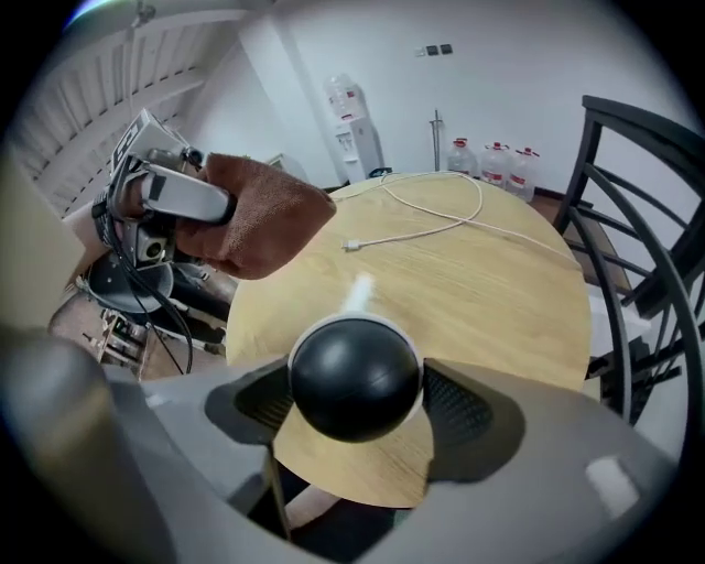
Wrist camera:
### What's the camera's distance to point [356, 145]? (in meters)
1.308 meters.

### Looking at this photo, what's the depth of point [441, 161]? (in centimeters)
129.0 centimeters.

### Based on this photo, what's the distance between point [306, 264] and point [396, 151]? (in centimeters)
177.9 centimeters.

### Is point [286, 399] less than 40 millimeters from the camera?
No.

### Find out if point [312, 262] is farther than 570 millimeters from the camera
No.

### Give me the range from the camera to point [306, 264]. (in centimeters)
24.3 centimeters.

